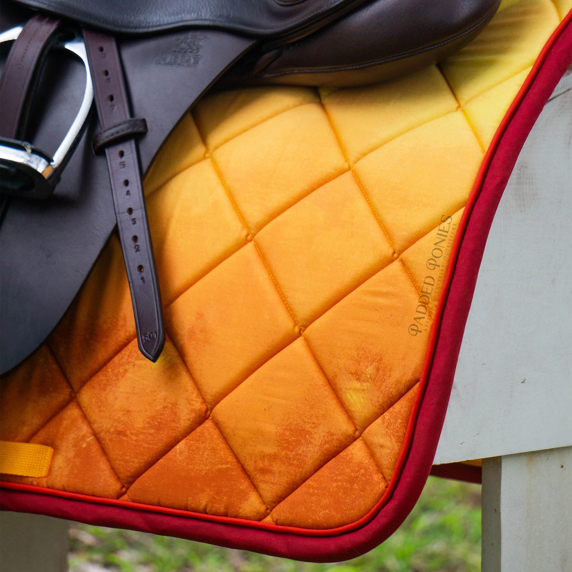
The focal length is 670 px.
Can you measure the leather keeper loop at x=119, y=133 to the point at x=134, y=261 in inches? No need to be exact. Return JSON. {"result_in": 4}
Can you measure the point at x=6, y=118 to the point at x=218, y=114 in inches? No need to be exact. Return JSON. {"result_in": 7}
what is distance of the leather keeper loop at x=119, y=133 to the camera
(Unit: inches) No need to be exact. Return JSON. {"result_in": 22}
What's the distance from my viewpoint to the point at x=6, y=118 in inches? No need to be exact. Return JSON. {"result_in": 22}
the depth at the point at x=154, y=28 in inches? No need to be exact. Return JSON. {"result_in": 23}
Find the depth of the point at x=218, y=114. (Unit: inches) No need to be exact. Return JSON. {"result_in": 24}
